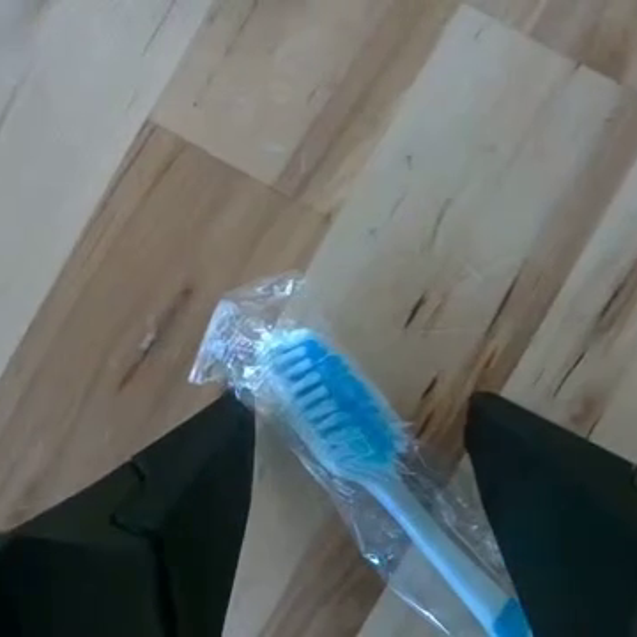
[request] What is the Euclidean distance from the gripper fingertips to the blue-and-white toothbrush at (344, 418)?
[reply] 0.6 cm
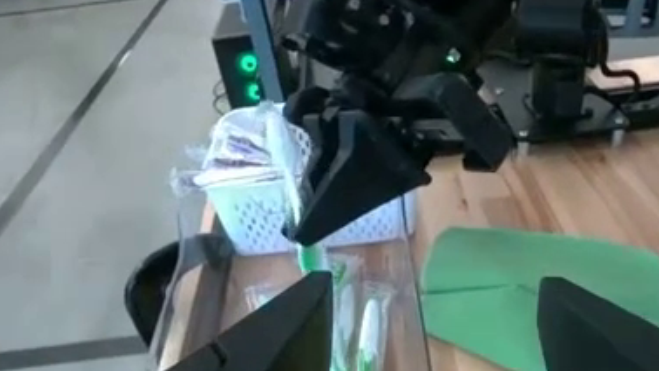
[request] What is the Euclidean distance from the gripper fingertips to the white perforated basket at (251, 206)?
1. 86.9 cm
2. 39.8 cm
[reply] 2.
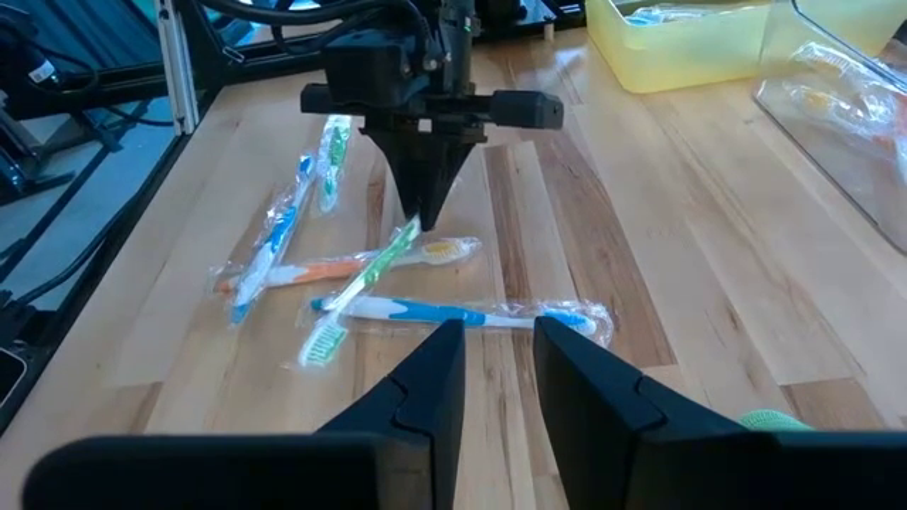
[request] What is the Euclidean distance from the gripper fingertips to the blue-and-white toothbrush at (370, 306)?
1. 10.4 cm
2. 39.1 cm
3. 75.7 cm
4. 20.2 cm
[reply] 4.
